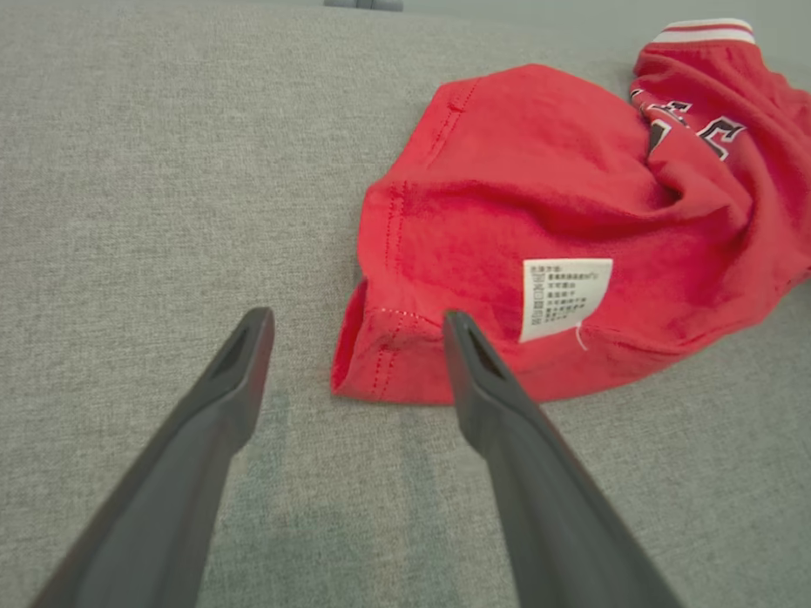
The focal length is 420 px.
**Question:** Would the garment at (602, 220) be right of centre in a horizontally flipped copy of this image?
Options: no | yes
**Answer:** no

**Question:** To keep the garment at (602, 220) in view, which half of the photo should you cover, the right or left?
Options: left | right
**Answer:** left

